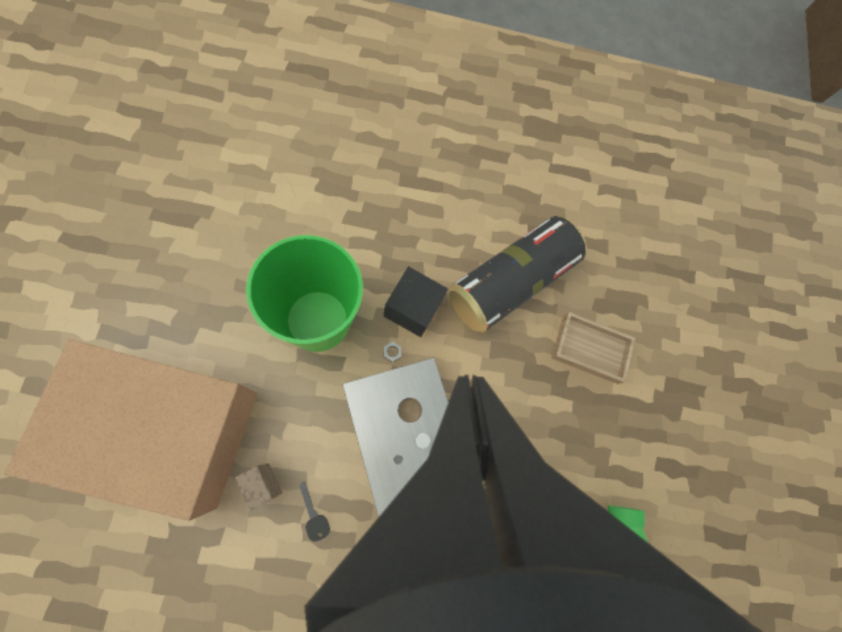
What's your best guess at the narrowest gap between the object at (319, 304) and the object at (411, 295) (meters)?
0.026
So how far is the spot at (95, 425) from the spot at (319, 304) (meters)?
0.197
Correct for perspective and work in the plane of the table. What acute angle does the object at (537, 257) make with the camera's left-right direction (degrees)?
36
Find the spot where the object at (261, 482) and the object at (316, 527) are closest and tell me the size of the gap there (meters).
0.015
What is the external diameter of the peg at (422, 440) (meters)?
0.012
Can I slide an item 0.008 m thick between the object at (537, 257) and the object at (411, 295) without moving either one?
no
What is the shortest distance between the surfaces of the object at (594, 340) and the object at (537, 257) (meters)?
0.034
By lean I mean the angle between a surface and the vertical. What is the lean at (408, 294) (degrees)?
90
